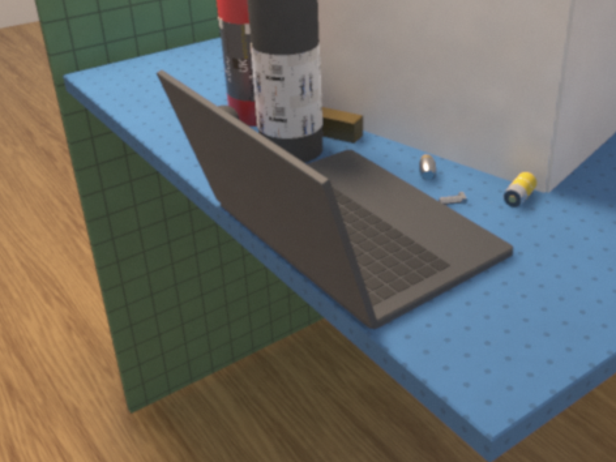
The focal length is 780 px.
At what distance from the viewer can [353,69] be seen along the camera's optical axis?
3.585 feet

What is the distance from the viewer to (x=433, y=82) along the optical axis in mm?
1007

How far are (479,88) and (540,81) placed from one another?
87 mm

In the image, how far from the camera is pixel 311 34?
97.0cm

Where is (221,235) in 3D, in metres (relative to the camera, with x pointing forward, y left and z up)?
(1.713, 0.186, -0.009)

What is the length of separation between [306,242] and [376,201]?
200mm

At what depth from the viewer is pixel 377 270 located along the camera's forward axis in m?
0.827

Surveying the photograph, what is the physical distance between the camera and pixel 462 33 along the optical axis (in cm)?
94.3

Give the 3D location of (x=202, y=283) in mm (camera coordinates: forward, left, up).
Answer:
(1745, 229, -115)

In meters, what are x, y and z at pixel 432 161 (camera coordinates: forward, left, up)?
(1.005, -0.162, 0.091)

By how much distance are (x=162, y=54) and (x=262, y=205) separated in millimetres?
696

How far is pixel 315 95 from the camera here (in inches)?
40.10

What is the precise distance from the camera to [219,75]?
1.324m

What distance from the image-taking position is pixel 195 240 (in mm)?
1679

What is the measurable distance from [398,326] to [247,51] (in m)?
0.502

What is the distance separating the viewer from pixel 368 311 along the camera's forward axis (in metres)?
0.747
